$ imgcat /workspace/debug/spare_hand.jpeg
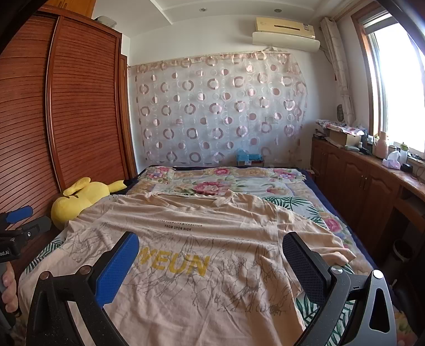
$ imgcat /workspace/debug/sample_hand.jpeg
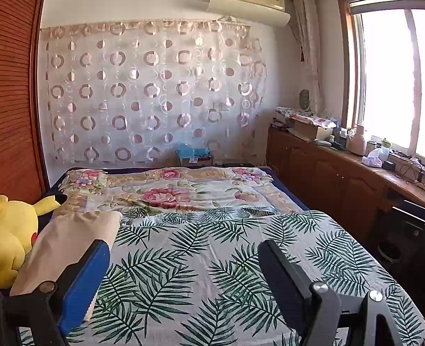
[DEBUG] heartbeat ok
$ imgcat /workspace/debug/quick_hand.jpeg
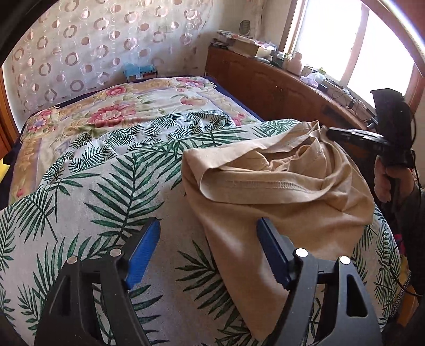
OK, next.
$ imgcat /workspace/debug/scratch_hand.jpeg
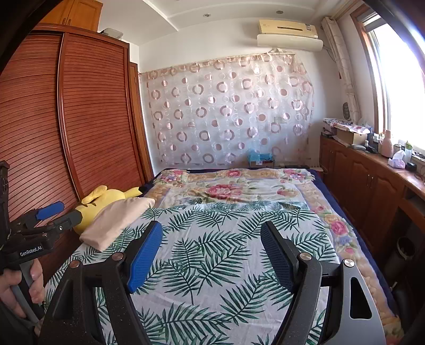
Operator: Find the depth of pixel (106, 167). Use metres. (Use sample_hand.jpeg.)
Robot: 1.98
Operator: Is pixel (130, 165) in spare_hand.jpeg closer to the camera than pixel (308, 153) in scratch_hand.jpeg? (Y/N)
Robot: Y
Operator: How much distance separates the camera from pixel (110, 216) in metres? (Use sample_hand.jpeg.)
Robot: 0.40
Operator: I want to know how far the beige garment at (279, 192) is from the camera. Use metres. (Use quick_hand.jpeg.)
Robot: 0.13
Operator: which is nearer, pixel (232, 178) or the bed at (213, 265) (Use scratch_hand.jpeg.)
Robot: bed at (213, 265)
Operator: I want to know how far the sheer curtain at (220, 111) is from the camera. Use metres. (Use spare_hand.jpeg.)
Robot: 2.05
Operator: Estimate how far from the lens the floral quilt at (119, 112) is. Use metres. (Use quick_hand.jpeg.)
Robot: 0.71
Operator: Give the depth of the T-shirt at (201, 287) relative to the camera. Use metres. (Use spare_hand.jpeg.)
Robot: 0.21
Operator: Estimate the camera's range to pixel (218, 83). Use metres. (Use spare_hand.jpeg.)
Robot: 1.93
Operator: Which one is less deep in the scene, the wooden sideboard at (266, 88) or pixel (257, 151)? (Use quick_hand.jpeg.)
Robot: pixel (257, 151)
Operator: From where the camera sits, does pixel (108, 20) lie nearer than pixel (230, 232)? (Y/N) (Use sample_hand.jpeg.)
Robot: N
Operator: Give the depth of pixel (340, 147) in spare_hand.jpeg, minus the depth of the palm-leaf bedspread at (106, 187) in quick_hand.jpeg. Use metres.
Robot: 1.20
